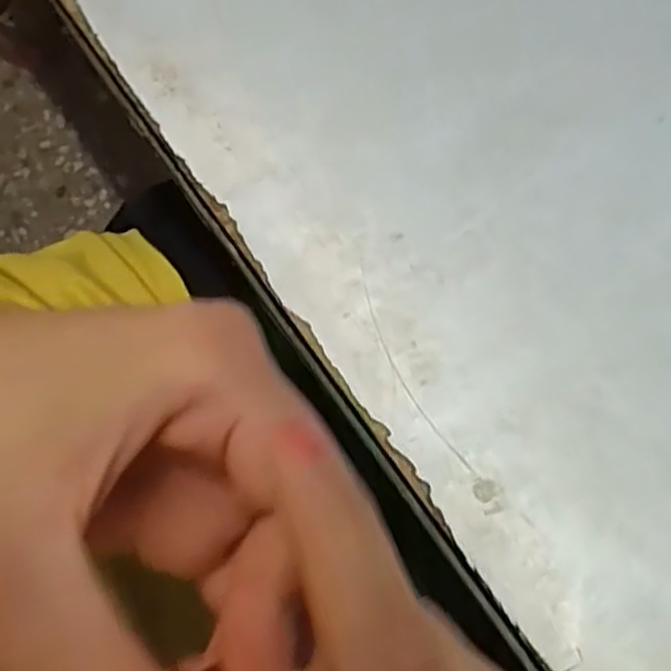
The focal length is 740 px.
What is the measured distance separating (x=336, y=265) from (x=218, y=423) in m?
0.09

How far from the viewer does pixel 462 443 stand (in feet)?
0.71

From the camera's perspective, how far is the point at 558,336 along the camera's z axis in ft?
0.72

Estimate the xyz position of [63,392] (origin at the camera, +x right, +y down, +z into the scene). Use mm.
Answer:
(-52, 10, 148)

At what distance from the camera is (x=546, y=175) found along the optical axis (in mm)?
227

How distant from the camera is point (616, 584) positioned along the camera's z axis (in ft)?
0.68

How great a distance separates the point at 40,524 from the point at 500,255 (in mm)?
146

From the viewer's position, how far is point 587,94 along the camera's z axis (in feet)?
0.76

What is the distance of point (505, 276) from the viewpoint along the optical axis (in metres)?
0.22

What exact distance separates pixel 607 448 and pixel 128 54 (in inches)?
7.71

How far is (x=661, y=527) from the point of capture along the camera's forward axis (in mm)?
210

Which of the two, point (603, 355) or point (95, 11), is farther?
point (95, 11)

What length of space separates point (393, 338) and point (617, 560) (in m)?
0.09

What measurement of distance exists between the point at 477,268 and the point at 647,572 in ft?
0.32

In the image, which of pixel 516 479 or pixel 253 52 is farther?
pixel 253 52

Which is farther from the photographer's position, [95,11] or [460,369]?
[95,11]

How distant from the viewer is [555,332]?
220 millimetres

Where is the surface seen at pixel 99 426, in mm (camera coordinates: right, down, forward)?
(-44, 16, 145)

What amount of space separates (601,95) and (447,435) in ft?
0.40

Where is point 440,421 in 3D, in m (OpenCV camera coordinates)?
(0.031, 0.024, 0.217)

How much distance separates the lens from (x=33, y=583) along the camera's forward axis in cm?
13.8
